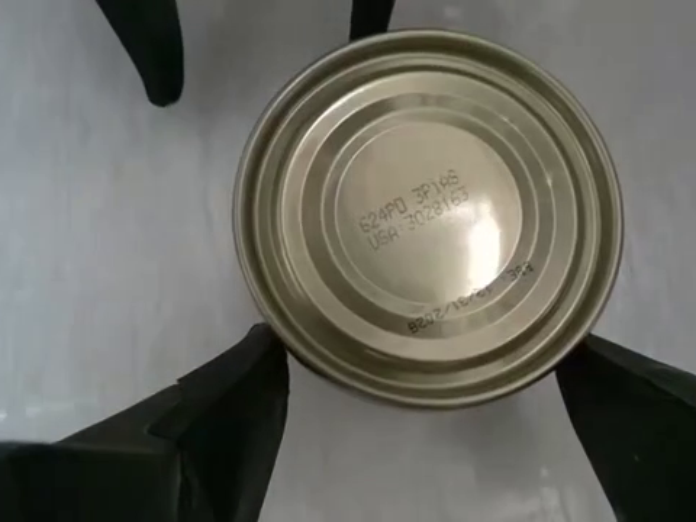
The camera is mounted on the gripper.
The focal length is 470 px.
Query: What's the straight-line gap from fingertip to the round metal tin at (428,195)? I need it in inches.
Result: 1.4
